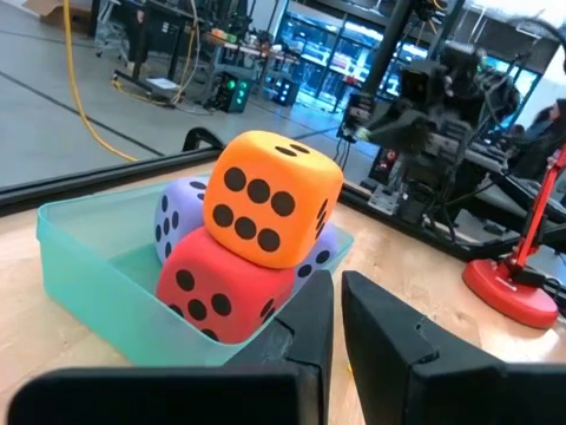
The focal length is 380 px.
Input: Can you measure pixel 309,58 to the red die located at 216,283?
Output: 4.7 metres.
Input: Which is nearer to the camera, would you say: pixel 171,83 or the red die located at 216,283?
Output: The red die located at 216,283.
Input: Compute the depth of pixel 30,19 in camera coordinates.
Output: 5.0 metres.
Input: Need depth of pixel 502,293 from the camera.
Output: 0.5 metres.
